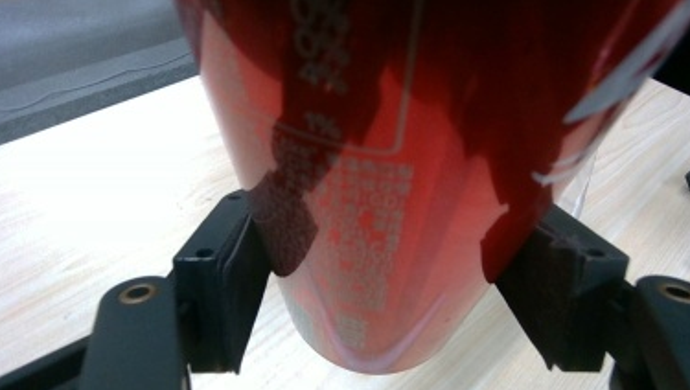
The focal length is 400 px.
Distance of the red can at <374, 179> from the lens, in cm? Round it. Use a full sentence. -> From the lens, the red can at <374, 179> is about 5 cm away.
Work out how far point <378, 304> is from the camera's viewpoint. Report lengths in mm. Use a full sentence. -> Relative to the camera, point <378, 304> sits at a depth of 73 mm.
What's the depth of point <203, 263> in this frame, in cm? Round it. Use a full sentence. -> Point <203, 263> sits 7 cm from the camera.
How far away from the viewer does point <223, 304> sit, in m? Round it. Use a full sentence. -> From the viewpoint of this photo, point <223, 304> is 0.07 m away.
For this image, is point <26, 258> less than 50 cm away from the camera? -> Yep
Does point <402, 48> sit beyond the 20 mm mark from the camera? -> Yep
